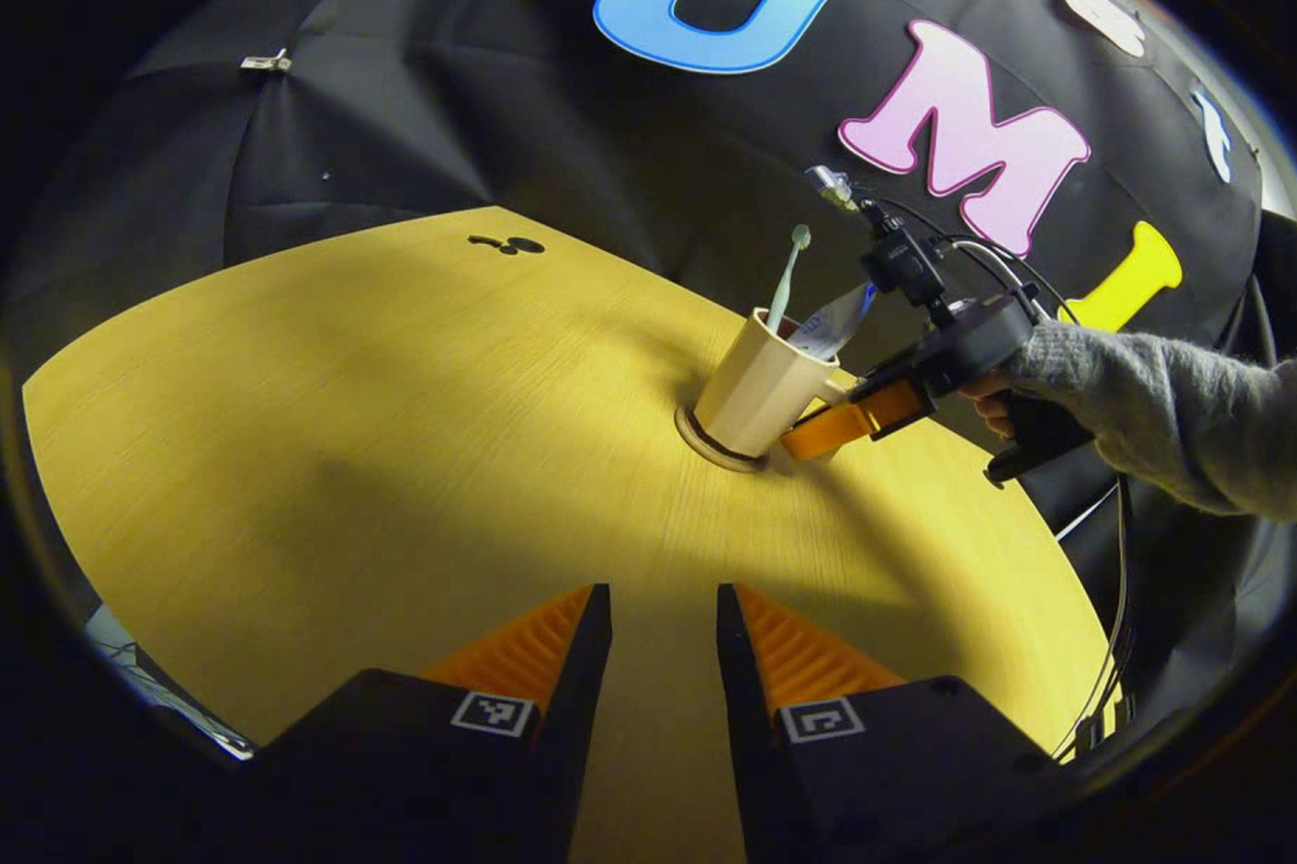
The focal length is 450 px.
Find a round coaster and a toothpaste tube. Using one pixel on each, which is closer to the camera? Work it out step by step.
Round coaster: pixel (697, 439), depth ~ 34.9 cm
Toothpaste tube: pixel (822, 333), depth ~ 30.8 cm
Depths: 30.8 < 34.9
Closer: toothpaste tube
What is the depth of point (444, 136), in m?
0.505
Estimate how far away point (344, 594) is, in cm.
13.4
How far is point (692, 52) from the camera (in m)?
0.419
